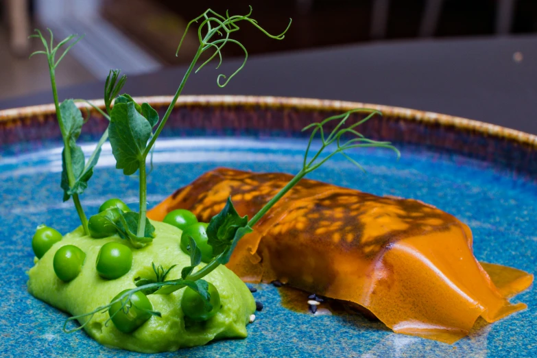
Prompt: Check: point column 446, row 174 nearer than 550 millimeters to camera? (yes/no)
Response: yes

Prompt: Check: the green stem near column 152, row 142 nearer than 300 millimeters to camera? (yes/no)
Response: yes

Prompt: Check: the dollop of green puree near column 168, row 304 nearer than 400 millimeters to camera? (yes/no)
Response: yes

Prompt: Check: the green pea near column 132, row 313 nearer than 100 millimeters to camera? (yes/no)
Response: no

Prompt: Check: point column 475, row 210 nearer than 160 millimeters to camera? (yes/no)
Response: no

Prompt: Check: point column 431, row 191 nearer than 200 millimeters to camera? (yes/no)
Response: no

